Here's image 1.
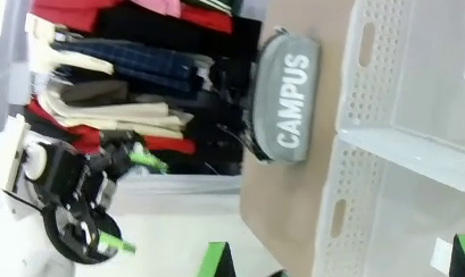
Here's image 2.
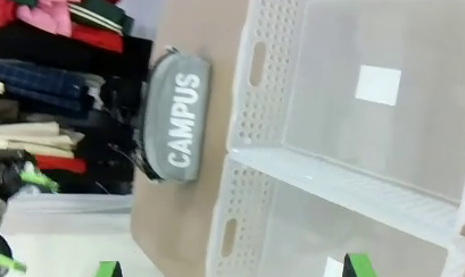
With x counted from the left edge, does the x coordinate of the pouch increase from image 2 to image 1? yes
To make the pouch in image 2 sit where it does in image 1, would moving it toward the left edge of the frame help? no
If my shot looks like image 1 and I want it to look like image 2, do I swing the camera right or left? right
